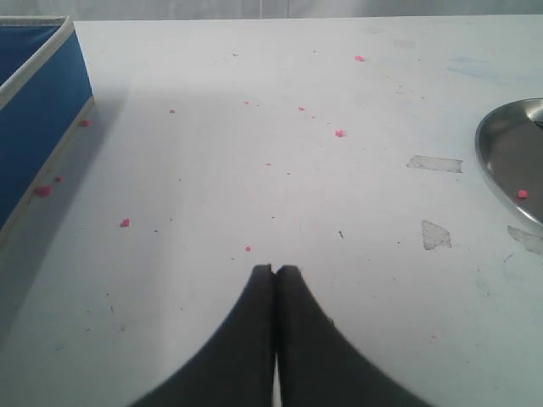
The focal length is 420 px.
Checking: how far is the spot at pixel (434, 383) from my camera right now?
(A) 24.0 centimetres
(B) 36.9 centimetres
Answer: (A) 24.0 centimetres
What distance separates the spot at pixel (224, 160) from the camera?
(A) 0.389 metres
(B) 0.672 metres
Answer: (A) 0.389 metres
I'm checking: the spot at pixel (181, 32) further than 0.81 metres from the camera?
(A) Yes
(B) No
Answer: (B) No
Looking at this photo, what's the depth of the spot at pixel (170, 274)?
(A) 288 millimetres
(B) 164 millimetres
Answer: (A) 288 millimetres
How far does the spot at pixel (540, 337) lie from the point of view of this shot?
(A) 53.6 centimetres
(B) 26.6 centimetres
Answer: (B) 26.6 centimetres
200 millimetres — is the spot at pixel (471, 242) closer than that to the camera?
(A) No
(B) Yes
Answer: (A) No
